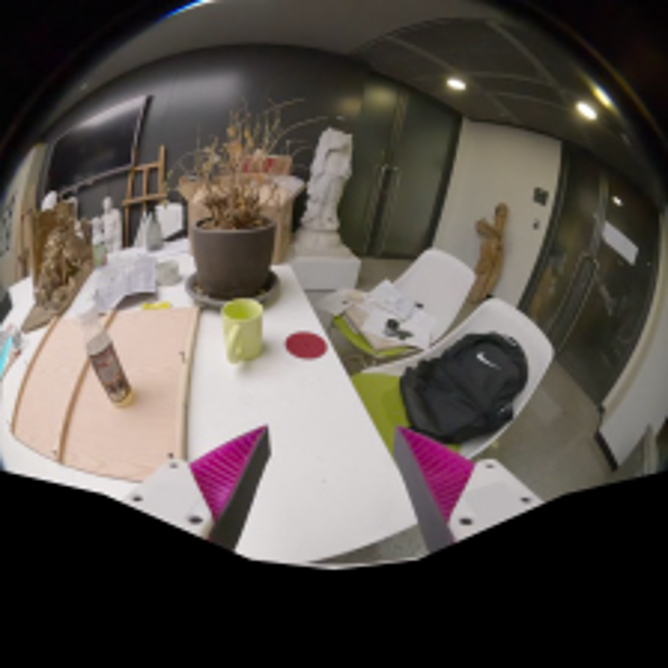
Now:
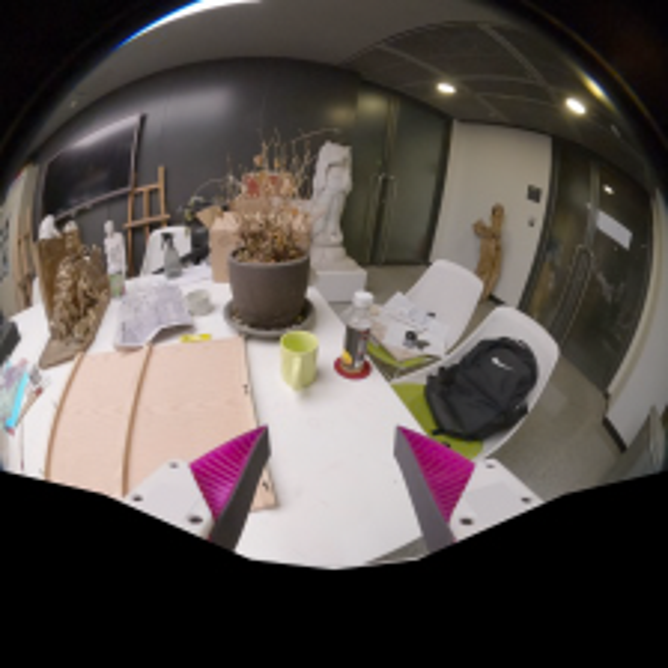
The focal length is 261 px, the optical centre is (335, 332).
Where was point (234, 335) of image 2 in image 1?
[191, 305]
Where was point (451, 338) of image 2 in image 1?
[437, 331]
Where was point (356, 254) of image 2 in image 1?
[352, 243]
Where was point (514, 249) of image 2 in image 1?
[516, 250]
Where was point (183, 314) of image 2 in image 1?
[150, 283]
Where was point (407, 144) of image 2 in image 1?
[413, 137]
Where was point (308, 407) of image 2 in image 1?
[246, 382]
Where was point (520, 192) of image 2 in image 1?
[526, 194]
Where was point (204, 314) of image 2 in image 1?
[170, 284]
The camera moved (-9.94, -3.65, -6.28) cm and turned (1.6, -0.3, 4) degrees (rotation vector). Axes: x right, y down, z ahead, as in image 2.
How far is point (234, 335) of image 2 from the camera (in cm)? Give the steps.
In image 1: (191, 305)
Lens distortion: too large to triangulate
Estimated depth: about 68.1 cm
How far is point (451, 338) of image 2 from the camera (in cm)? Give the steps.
In image 1: (437, 331)
Lens distortion: too large to triangulate
Estimated depth: about 125.7 cm
